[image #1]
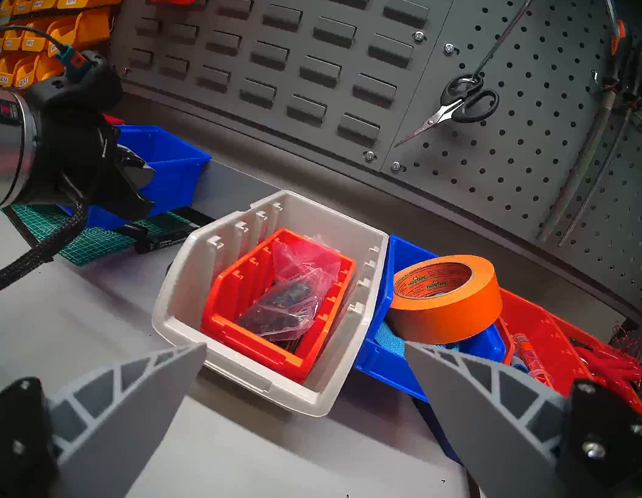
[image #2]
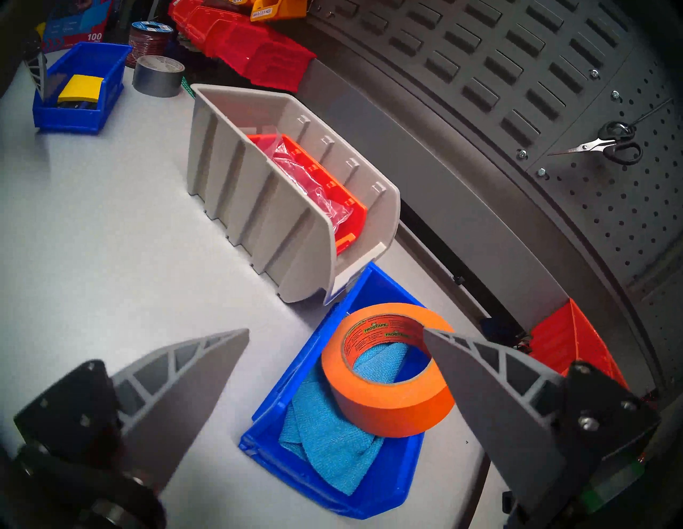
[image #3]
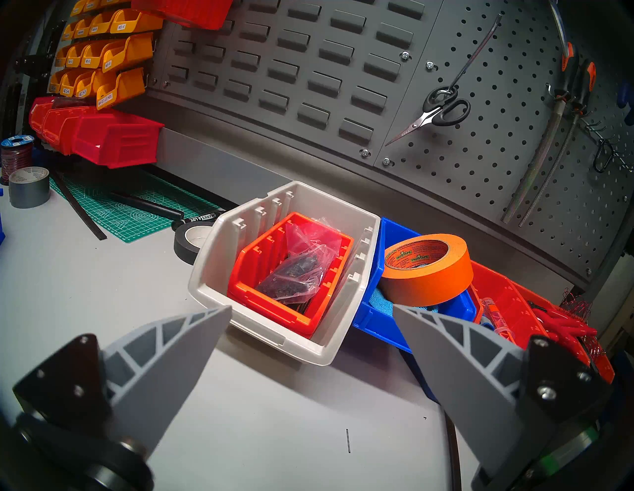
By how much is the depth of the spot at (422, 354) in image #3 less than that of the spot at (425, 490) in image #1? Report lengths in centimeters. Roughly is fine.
16 cm

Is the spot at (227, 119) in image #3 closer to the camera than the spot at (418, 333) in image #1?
no

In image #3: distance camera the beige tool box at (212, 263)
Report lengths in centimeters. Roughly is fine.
approx. 23 cm

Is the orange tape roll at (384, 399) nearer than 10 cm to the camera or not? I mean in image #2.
no

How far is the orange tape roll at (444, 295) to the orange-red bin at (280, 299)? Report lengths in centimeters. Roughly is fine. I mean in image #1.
approx. 15 cm

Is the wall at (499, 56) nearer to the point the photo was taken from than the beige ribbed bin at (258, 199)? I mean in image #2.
no

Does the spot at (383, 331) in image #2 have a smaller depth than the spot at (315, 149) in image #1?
yes

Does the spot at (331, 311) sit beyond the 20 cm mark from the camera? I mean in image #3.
yes

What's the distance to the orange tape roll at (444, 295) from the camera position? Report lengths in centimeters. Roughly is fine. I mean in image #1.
approx. 25 cm

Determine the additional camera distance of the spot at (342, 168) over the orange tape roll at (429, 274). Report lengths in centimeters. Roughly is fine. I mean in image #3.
approx. 16 cm

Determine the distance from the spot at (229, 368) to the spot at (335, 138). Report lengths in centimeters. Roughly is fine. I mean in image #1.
approx. 31 cm

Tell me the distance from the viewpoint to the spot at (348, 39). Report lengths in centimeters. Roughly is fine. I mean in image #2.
approx. 41 cm

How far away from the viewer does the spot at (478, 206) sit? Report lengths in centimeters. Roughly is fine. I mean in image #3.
approx. 35 cm

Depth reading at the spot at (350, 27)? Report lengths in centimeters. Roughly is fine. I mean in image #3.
approx. 31 cm

